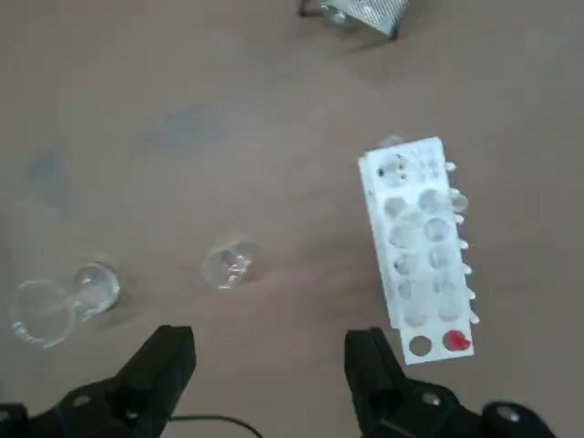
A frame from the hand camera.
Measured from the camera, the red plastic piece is 0.351 metres away.
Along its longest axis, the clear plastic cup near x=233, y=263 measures 0.080 metres.
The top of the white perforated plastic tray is 0.101 metres above the work surface.
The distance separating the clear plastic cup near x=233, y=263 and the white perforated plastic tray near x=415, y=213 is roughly 0.243 metres.
